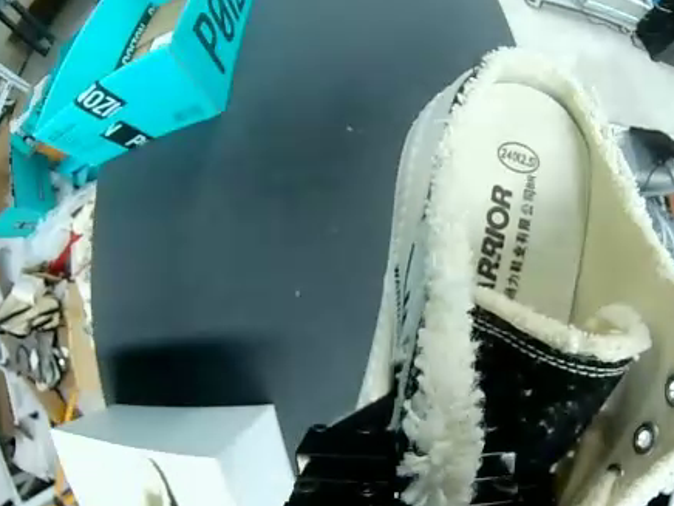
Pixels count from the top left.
Tell which is farther away: point (558,45) or point (317,5).
Point (558,45)
distance point (343,135) and point (135,186)
About 30.4 centimeters
How far off is point (197,225) from point (558,45)?
About 176.5 centimeters
Quick one: depth of point (135,186)?
About 40.1 centimeters
How far is point (343,135) from where the picture was taken?
About 37.0 centimeters
Along the viewing direction, how far away is point (197,225)?
About 37.7 centimeters
Depth estimate for point (337,76), please.
About 38.5 centimeters
